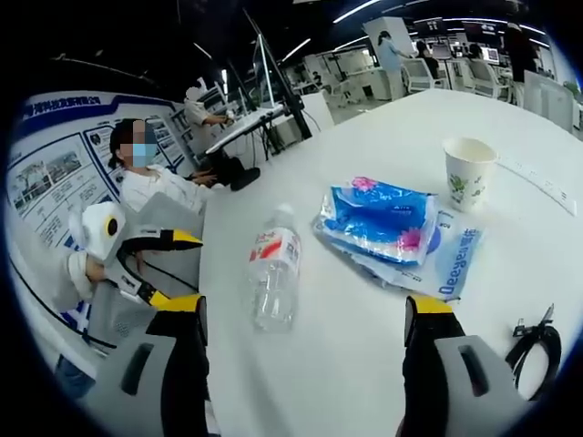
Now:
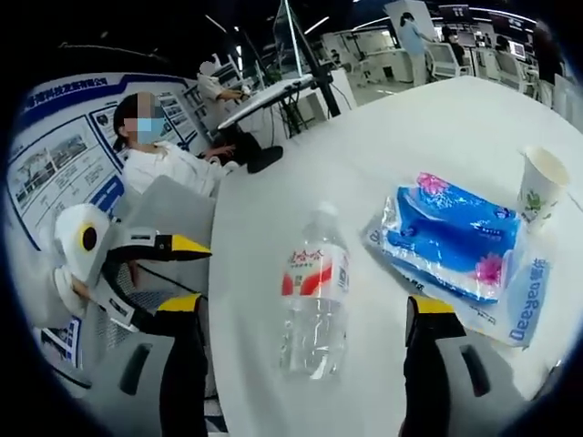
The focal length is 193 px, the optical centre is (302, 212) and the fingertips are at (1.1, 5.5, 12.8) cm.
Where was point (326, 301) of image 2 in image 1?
[277, 261]
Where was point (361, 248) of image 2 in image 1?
[311, 235]
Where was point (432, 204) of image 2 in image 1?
[362, 197]
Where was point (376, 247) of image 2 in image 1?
[320, 233]
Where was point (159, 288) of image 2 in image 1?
[159, 278]
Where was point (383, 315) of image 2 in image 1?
[325, 279]
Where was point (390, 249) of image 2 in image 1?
[329, 233]
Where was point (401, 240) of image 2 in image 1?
[337, 225]
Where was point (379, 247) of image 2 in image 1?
[322, 232]
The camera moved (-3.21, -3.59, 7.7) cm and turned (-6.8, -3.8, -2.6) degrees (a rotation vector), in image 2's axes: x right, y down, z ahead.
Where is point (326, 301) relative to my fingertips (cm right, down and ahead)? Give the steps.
In image 1: (277, 261)
Lens distortion: small
With the camera's turn undone = (277, 261) rotated by (6.8, 3.8, 2.6) degrees = (289, 236)
Parallax in y = 236 - 301 = -65 px
Pixels from centre = 236 - 212 = 24 px
Depth = (focal length × move down - pixels from centre × move ahead) / parallax = (193 × (-3.59) - 24 × 7.7) / (-65) = (-692.87 - 184.8) / (-65) = -877.67 / (-65) = 13.5 cm
Right of the camera ≈ 1.8 cm
Down from the camera ≈ 6.8 cm
Offset = (right, down, depth) - fingertips = (1.8, 6.8, 13.5) - (1.1, 5.5, 12.8) = (0.7, 1.3, 0.7) cm
Between the fingers? maybe
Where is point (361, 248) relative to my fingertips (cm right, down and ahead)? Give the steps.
In image 1: (311, 235)
Lens distortion: small
With the camera's turn undone = (311, 235) rotated by (6.8, 3.8, 2.6) degrees = (323, 213)
Parallax in x = 323 - 361 = -38 px
Pixels from centre = 323 - 302 = 21 px
Depth = (focal length × move right - pixels from centre × move ahead) / parallax = (193 × (-3.21) - 21 × 7.7) / (-38) = (-619.53 - 161.7) / (-38) = -781.23 / (-38) = 20.6 cm
Right of the camera ≈ 6.6 cm
Down from the camera ≈ 4.0 cm
Offset = (right, down, depth) - fingertips = (6.6, 4.0, 20.6) - (1.1, 5.5, 12.8) = (5.5, -1.5, 7.8) cm
Between the fingers? no
